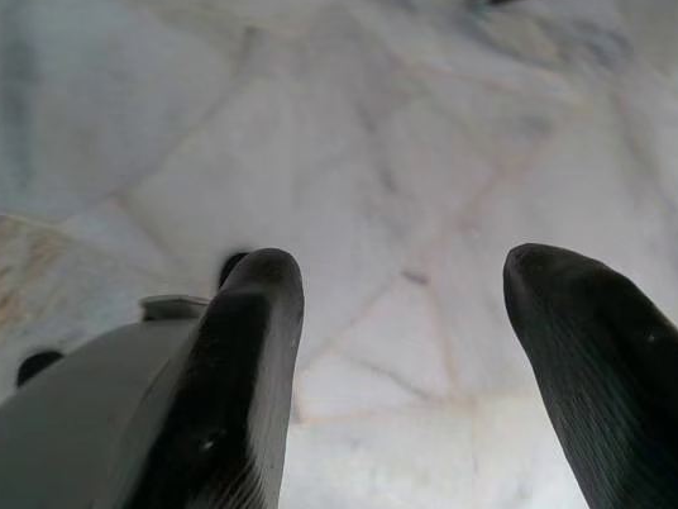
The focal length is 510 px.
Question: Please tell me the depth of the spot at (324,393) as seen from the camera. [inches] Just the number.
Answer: 25.9

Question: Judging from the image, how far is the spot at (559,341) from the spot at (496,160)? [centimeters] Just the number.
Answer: 63.4

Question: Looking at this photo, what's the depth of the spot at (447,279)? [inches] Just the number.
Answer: 26.1

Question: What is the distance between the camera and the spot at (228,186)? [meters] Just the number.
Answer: 0.650

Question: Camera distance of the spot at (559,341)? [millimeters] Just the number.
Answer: 77

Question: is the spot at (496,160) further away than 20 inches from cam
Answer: Yes.

